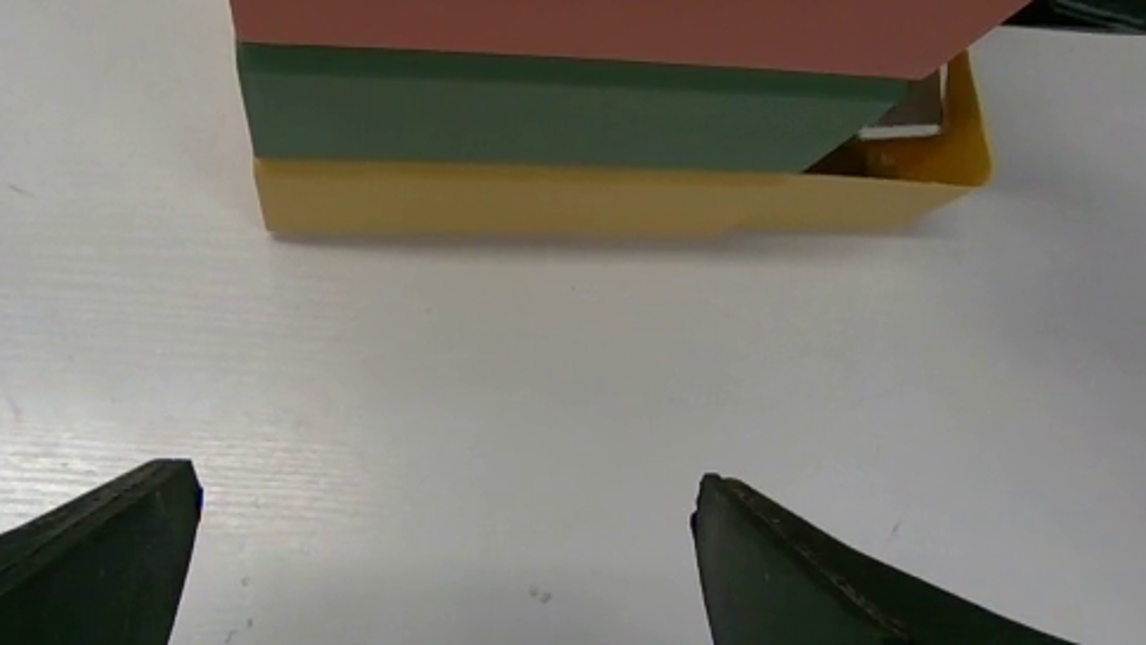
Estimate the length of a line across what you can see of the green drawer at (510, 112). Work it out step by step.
Actual span: about 19.2 cm
Opposite edges: (244, 99), (858, 129)
Apparent span = sqrt((858 - 244)^2 + (129 - 99)^2) = 615 px
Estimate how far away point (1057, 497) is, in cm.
42.5
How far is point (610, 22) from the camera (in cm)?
23.1
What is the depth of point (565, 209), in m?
0.360
